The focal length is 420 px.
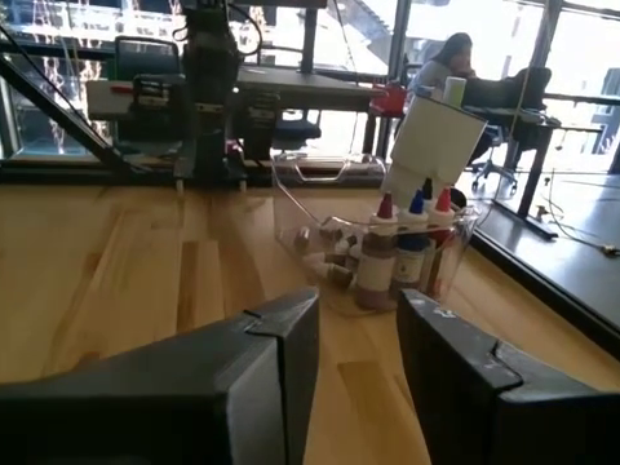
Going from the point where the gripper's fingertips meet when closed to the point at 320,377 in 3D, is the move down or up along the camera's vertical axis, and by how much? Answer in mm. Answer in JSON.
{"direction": "down", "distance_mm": 102}

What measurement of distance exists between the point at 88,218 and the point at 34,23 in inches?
100.59

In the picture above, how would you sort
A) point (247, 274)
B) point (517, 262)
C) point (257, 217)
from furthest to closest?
point (257, 217) > point (517, 262) > point (247, 274)

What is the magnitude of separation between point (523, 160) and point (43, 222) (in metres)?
3.791

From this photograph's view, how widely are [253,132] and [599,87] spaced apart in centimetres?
436.8

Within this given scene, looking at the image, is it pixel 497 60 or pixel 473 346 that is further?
pixel 497 60

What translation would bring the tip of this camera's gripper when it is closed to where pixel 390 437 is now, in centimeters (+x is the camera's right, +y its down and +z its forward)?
(4.4, 12.9, 19.0)

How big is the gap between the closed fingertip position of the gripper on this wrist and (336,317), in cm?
32.7

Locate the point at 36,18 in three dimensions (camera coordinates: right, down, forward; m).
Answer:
(-1.567, -1.227, 2.439)

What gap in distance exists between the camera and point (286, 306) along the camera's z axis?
9.3cm

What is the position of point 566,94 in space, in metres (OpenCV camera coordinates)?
(2.362, -1.269, 3.753)

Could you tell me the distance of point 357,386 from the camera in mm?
341

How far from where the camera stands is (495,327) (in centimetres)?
43.6

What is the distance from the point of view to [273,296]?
0.454 meters

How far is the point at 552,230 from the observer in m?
2.866

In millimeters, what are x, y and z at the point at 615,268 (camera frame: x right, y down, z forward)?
(1875, 218, 2482)

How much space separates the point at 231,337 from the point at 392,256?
0.373 metres

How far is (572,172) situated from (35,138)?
184.14 inches

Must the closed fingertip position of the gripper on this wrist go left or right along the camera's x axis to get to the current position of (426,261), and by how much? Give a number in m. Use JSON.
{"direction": "right", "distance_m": 0.111}

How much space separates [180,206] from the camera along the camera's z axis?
25.49 inches

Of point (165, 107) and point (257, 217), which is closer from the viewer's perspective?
point (165, 107)

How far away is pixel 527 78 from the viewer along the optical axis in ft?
7.974

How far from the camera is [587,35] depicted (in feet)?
11.599

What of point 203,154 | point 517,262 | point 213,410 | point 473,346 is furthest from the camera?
point 203,154

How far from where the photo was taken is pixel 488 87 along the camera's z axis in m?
2.462

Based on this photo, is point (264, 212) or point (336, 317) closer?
point (336, 317)

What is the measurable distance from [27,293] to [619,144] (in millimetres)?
5039
